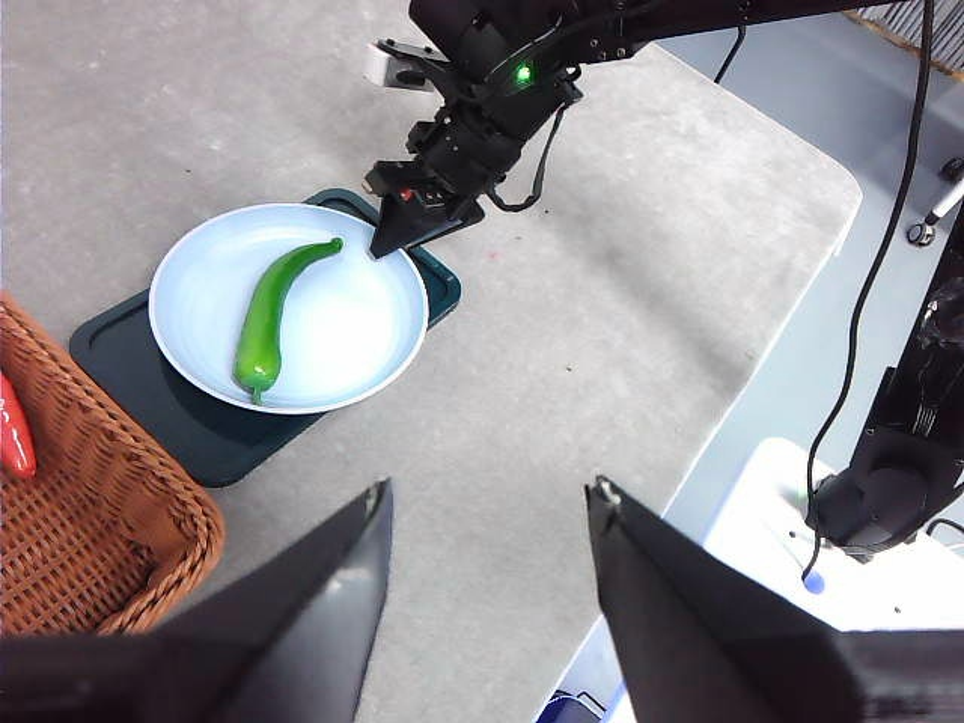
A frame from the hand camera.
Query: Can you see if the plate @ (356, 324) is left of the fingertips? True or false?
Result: True.
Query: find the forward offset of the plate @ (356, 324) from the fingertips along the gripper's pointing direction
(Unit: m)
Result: 0.410 m.
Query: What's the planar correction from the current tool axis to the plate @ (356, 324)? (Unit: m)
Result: 0.110 m to the left / 0.092 m down.
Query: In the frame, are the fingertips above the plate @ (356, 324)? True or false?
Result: False.
